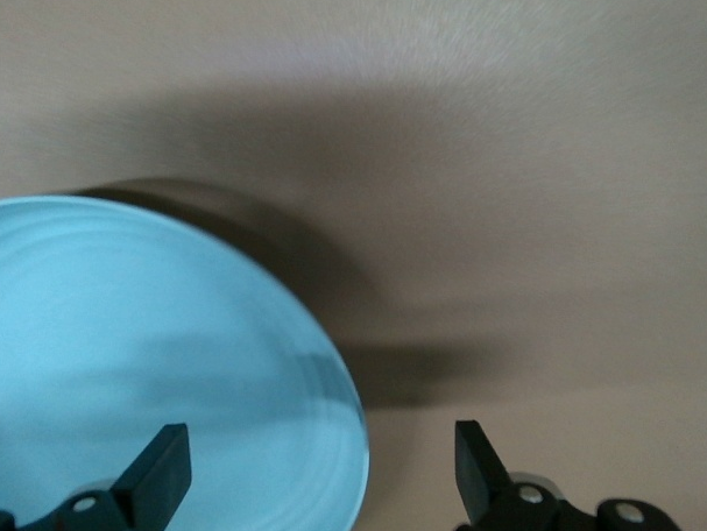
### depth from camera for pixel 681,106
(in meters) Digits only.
0.144

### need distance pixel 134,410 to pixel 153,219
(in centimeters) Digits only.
9.4

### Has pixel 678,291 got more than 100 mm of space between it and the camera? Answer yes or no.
yes

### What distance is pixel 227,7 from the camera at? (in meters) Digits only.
0.141

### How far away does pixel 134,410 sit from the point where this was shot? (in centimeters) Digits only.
20.1

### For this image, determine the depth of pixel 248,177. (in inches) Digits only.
6.4

